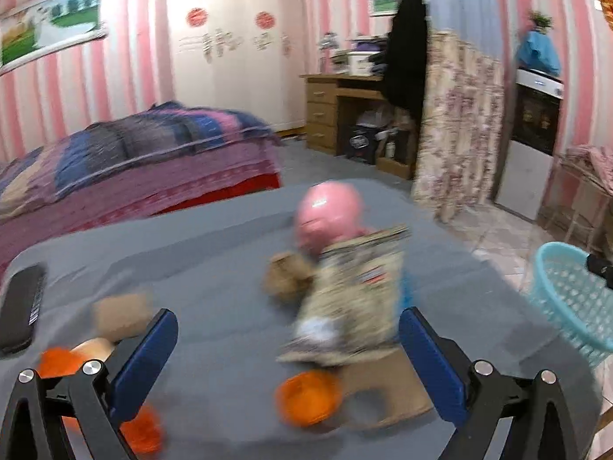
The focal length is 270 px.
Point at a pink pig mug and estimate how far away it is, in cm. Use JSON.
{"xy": [329, 212], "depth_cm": 29.4}
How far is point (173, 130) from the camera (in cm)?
102.6
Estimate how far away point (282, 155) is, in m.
2.389
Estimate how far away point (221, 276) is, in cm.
29.7
